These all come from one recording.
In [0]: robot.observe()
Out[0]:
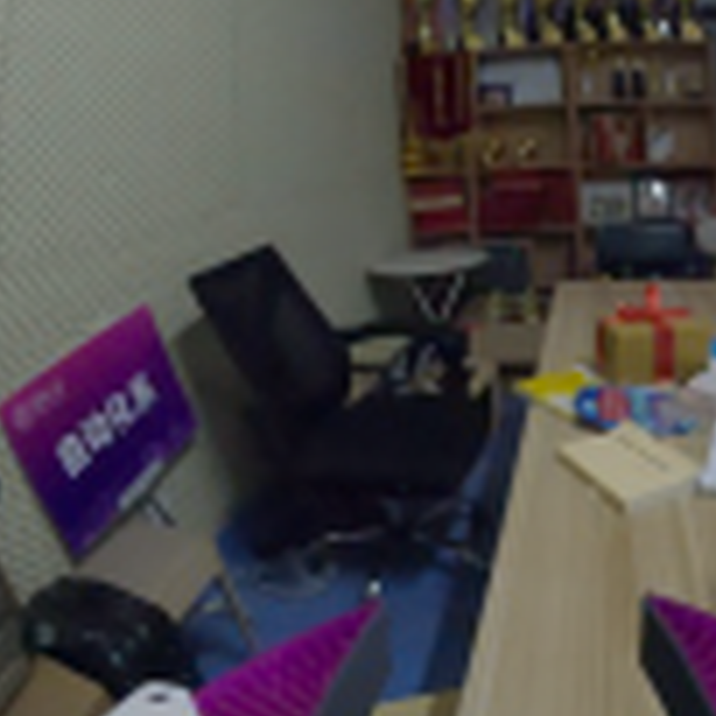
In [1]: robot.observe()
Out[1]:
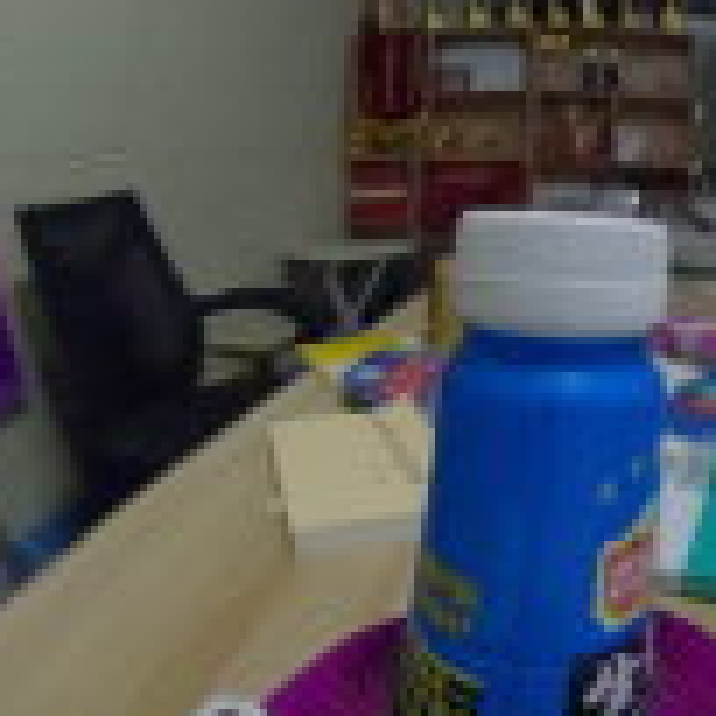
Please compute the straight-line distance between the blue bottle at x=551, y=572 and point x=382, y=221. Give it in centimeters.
Approximately 339 centimeters
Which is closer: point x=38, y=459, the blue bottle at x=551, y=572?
The blue bottle at x=551, y=572
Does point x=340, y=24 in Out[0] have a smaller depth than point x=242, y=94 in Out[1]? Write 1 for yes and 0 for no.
0
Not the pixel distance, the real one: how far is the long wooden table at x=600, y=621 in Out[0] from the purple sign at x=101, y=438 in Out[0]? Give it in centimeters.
Approximately 130 centimeters
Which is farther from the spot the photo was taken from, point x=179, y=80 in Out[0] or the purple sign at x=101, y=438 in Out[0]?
Point x=179, y=80 in Out[0]
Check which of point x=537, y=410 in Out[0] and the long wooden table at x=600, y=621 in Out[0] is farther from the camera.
Point x=537, y=410 in Out[0]
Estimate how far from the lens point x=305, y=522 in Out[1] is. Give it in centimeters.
Approximately 39 centimeters
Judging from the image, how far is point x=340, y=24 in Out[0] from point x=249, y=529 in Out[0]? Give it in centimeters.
Approximately 229 centimeters
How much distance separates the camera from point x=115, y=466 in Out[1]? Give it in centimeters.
Approximately 127 centimeters
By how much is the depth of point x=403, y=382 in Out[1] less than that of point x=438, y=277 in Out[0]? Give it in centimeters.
259 centimeters
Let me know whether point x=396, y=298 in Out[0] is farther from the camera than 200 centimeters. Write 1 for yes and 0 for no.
1
